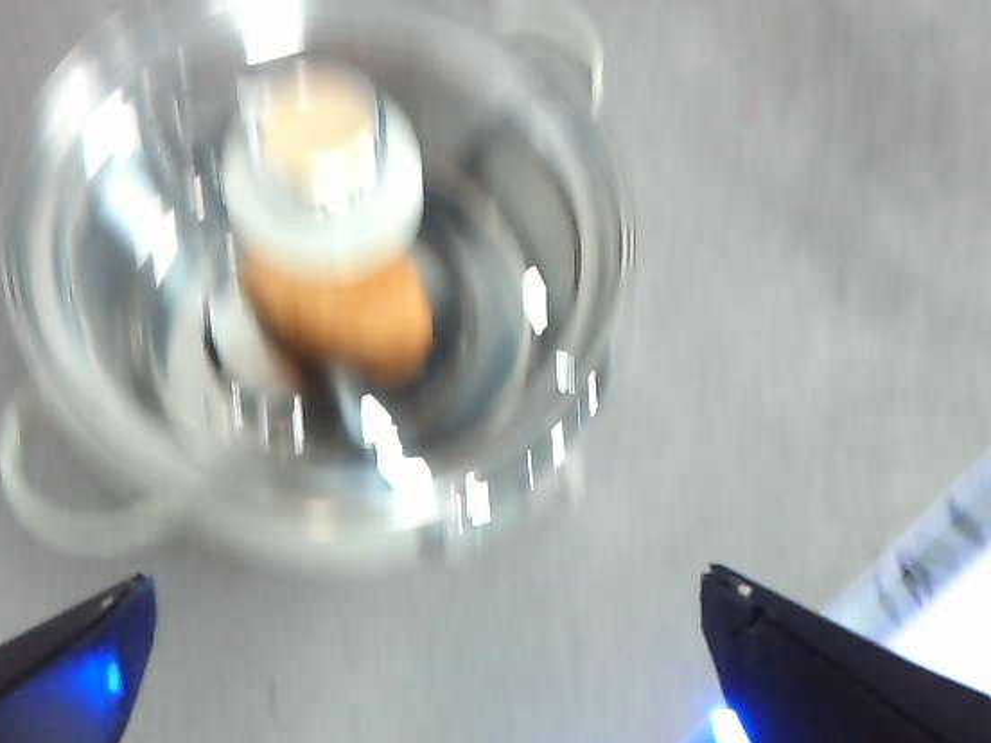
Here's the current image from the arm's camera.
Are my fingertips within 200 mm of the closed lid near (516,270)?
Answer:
No
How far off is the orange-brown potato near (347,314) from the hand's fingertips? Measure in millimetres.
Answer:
About 246 mm
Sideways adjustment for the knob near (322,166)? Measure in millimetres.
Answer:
Left: 35 mm
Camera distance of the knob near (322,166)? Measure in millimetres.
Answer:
About 261 mm
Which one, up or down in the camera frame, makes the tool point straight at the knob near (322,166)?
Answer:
Up
